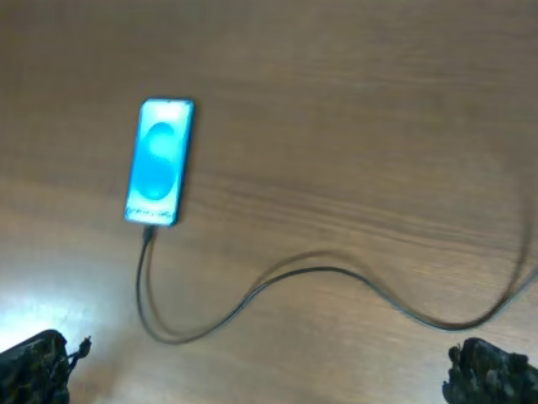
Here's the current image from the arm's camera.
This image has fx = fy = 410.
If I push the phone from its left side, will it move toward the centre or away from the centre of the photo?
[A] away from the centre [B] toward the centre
[B]
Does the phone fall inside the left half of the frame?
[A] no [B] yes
[B]
